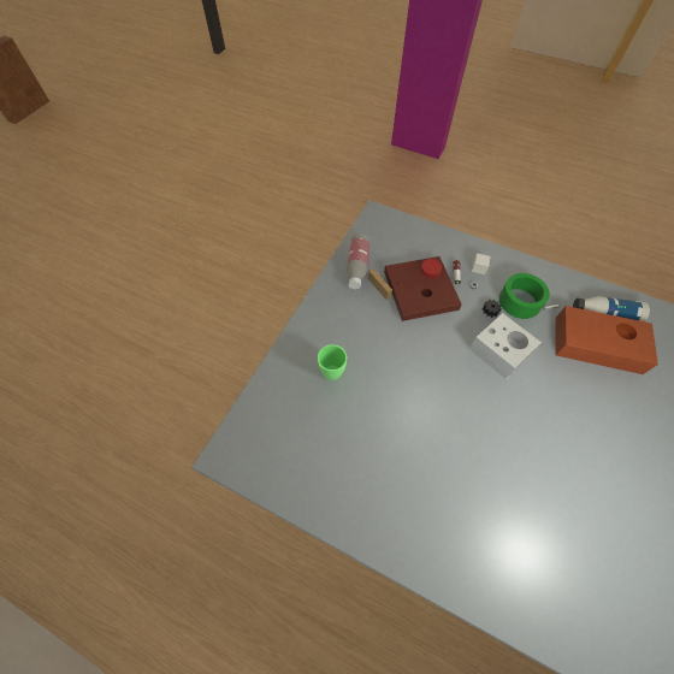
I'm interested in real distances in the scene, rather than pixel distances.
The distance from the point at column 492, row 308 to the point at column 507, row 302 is 4 centimeters.
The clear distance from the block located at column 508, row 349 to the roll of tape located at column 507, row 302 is 5 centimeters.
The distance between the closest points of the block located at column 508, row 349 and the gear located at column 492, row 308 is 2 centimeters.
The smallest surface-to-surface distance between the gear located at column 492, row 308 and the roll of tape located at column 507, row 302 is 1 centimeter.
